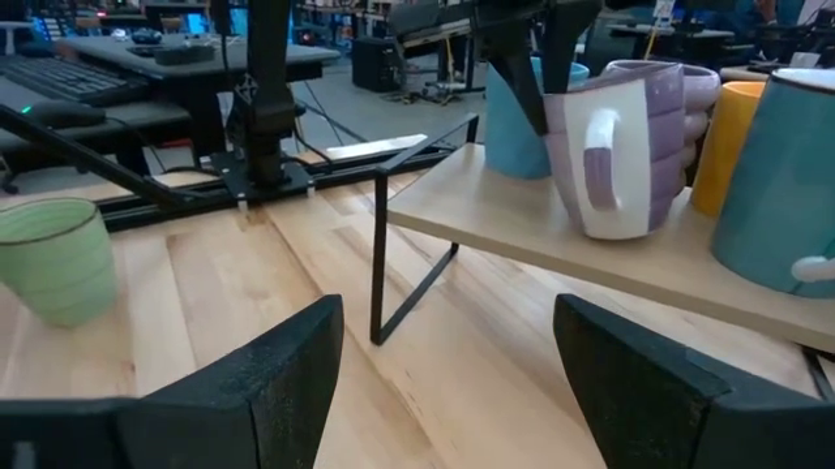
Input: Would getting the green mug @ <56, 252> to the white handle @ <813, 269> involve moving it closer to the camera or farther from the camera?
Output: closer
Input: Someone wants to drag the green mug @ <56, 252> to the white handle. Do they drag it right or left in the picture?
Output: right
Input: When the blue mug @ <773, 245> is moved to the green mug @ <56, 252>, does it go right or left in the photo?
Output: left
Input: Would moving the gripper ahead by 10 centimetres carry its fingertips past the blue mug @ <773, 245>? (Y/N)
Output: N
